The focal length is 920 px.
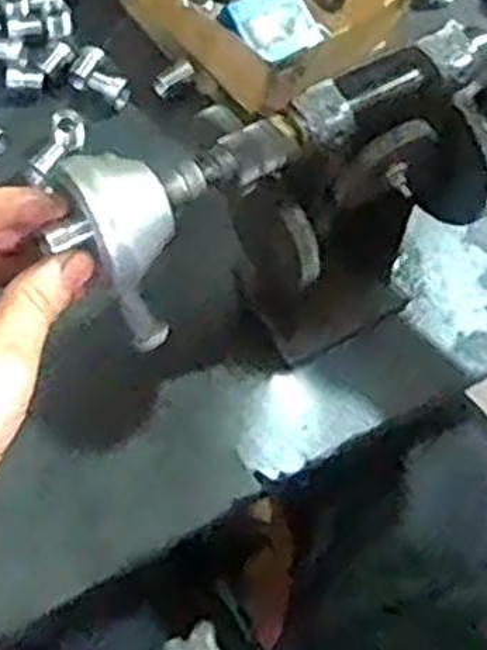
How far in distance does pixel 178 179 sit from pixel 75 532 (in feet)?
0.643

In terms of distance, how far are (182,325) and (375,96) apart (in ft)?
0.555

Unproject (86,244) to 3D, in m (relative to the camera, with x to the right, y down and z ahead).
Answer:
(-0.057, -0.029, 0.332)

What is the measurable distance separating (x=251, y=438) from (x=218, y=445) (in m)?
0.017

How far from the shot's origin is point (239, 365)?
1.636 feet

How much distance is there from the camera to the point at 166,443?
18.76 inches

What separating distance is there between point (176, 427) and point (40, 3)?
0.954 ft

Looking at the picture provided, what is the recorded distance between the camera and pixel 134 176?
13.00 inches

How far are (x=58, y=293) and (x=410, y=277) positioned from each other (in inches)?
10.53

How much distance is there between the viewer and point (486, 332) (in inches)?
21.31

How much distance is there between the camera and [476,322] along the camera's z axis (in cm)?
54.1

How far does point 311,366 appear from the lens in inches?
20.12

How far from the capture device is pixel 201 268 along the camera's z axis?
1.659 ft

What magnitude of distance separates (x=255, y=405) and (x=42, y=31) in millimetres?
272

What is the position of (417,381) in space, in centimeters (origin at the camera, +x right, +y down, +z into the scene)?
(9.0, 2.7, 52.2)

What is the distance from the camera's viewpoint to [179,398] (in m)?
0.484

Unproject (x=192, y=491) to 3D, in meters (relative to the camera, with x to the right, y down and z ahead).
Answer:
(-0.027, 0.078, 0.472)

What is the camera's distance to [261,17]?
22.51 inches
